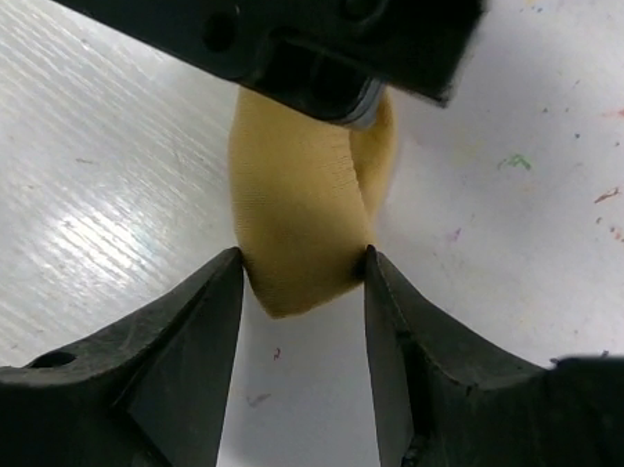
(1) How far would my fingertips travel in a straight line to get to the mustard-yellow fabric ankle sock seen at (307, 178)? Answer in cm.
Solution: 2.5 cm from the fingertips.
